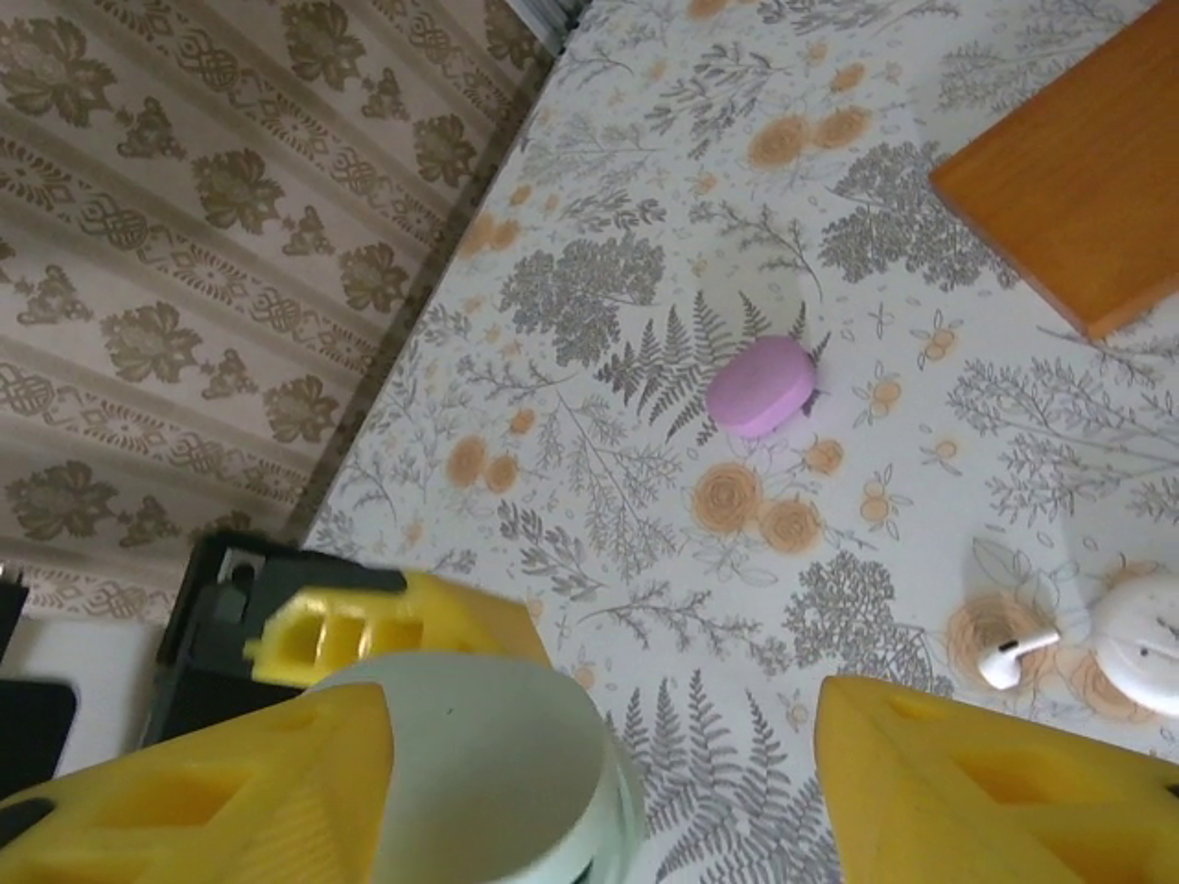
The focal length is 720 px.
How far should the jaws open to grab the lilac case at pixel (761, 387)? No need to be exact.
Approx. 60 millimetres
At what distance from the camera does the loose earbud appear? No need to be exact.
Approx. 281 millimetres
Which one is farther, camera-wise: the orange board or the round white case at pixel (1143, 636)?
The orange board
